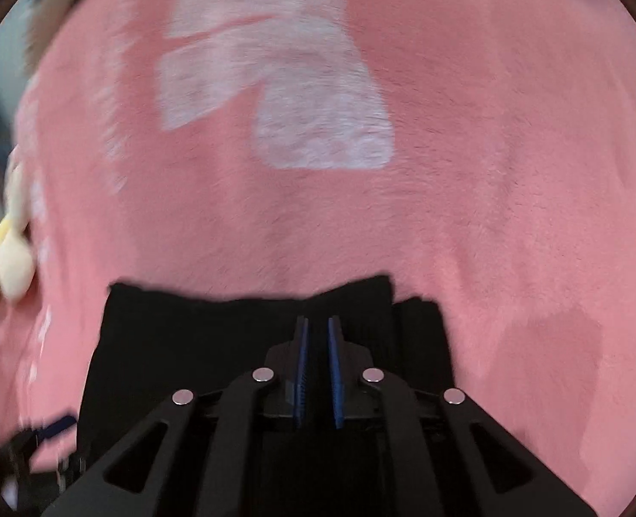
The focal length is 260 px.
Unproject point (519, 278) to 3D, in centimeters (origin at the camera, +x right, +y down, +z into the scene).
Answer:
(14.8, 1.5, 15.2)

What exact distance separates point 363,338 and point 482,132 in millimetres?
181

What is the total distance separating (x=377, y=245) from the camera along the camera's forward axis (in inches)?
8.24

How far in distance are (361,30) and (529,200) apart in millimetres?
196

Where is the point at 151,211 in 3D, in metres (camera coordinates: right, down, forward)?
(-0.190, -0.053, 0.255)

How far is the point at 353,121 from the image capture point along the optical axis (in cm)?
19.2

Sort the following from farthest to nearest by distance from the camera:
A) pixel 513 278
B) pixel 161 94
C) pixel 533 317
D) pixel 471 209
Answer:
pixel 161 94
pixel 471 209
pixel 513 278
pixel 533 317

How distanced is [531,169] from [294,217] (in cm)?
21.3

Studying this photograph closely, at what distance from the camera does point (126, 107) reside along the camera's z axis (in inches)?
8.56

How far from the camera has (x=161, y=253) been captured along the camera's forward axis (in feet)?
0.865

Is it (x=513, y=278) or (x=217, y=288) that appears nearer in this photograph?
(x=513, y=278)

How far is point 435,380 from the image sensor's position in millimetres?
142

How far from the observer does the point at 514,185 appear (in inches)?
6.30

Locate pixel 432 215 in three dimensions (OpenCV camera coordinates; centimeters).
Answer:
(8.9, -3.3, 18.9)

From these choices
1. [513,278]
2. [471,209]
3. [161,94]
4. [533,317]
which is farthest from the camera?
[161,94]

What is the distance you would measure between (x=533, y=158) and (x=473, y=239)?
0.309ft

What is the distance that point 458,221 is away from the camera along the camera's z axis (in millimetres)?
180

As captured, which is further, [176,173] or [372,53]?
[176,173]

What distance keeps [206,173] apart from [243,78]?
0.327ft

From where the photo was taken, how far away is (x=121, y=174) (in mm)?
251

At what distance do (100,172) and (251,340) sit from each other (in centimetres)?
31.3

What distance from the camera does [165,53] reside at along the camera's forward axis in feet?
0.618

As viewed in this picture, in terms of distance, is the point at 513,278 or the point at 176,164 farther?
the point at 176,164
